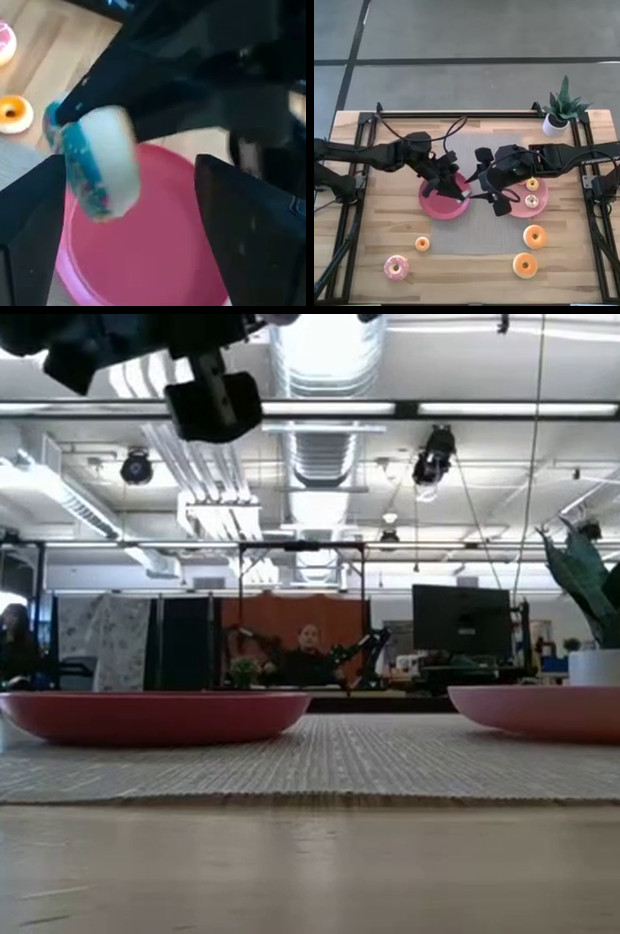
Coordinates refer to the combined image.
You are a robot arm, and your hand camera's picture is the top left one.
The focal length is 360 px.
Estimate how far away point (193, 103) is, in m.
0.118
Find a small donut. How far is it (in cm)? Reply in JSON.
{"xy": [96, 168], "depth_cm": 10.2}
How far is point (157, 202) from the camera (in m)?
0.401
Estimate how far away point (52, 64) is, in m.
0.487
